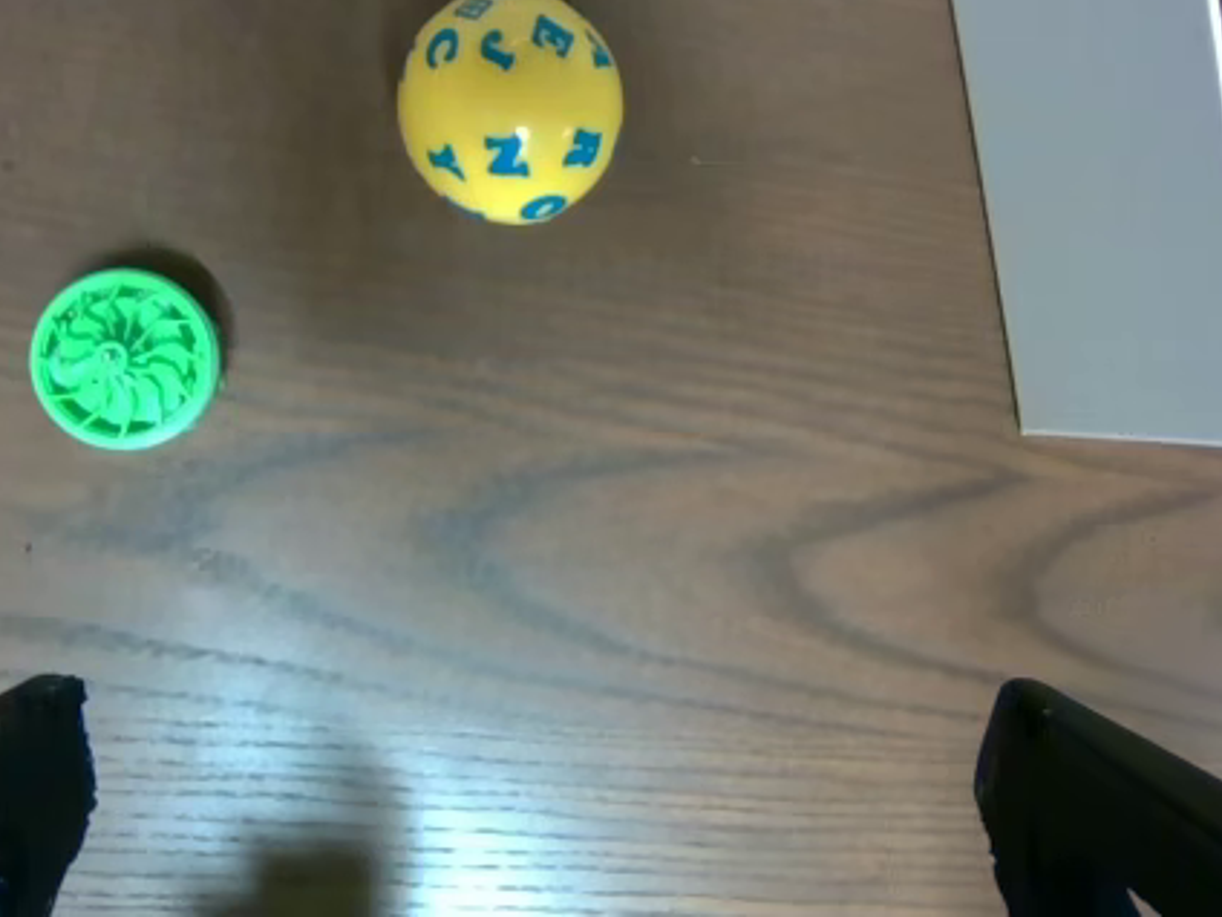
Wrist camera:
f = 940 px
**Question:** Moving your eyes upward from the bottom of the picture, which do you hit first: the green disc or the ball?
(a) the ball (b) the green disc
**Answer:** b

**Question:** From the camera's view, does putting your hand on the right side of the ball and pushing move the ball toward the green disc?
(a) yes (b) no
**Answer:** a

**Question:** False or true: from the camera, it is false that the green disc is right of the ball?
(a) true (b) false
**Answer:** a

